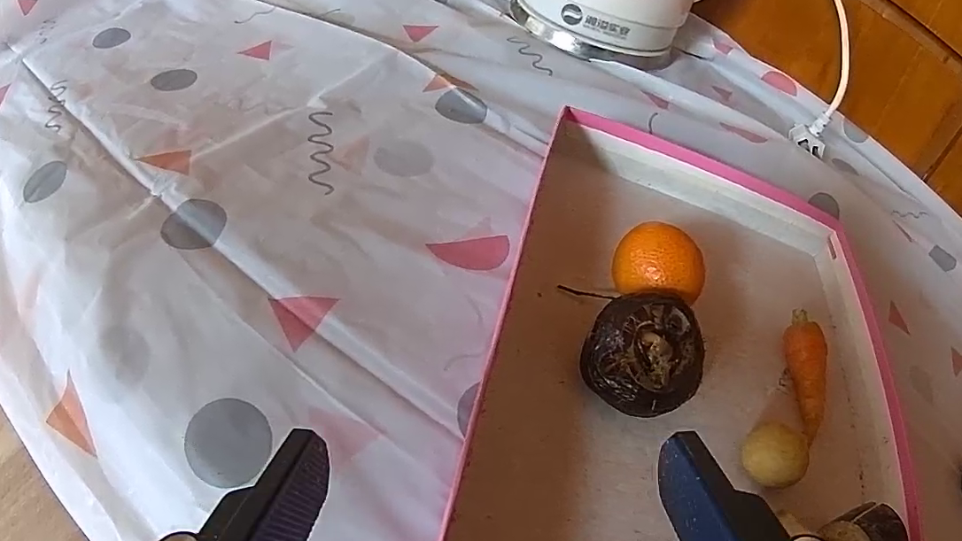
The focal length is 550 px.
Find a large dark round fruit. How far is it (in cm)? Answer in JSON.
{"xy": [640, 359], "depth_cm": 17.9}
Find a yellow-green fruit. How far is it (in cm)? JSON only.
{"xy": [773, 450], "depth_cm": 17.4}
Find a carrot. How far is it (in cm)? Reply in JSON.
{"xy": [803, 343], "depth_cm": 22.0}
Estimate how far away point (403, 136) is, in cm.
27.6
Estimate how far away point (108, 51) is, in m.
0.280
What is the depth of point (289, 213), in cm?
22.1
